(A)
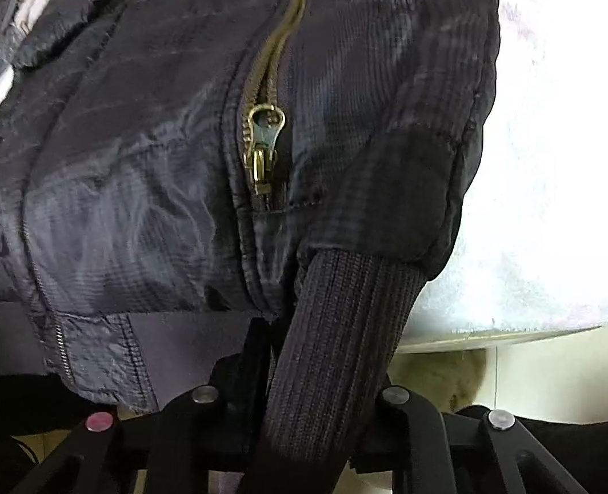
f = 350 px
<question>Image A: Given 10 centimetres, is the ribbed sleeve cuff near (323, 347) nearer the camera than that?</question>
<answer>yes</answer>
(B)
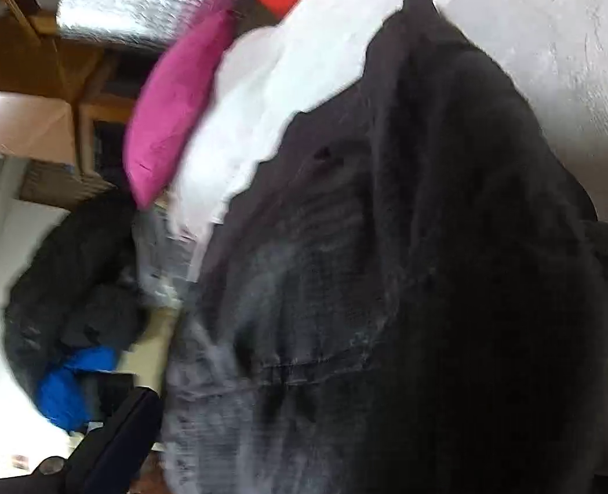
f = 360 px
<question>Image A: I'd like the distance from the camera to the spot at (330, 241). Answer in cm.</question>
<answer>8.5 centimetres, roughly.</answer>
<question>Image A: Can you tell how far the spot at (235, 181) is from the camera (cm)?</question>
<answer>12.5 centimetres.</answer>
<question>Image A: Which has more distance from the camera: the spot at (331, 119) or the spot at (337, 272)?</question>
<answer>Looks like the spot at (331, 119).</answer>
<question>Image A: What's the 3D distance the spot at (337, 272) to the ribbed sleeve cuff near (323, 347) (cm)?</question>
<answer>roughly 1.8 centimetres</answer>
